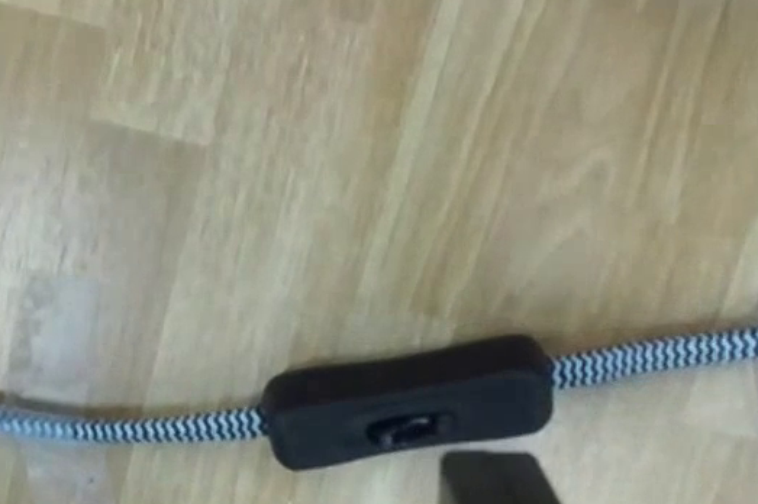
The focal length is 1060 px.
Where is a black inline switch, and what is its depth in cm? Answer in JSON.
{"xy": [464, 393], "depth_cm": 20.7}
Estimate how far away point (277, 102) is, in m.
0.217
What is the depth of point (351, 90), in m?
0.216
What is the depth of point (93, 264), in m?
0.227
